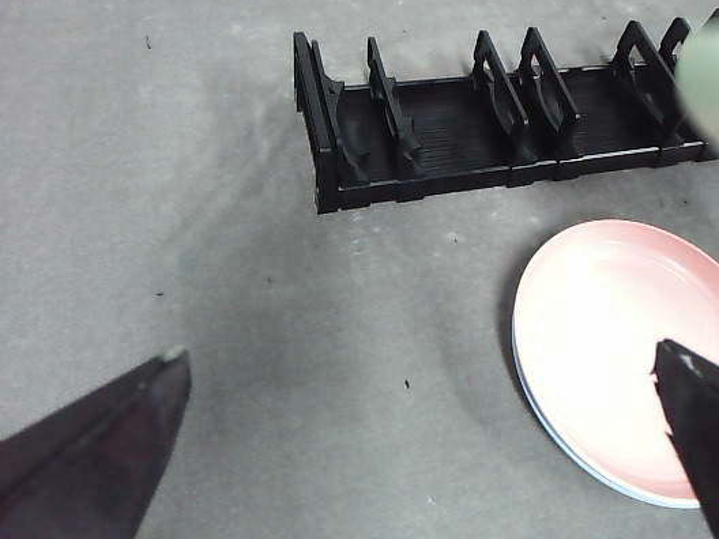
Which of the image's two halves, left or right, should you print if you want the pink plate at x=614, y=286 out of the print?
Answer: Left
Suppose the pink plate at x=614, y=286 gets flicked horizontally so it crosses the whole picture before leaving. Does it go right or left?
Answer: Left
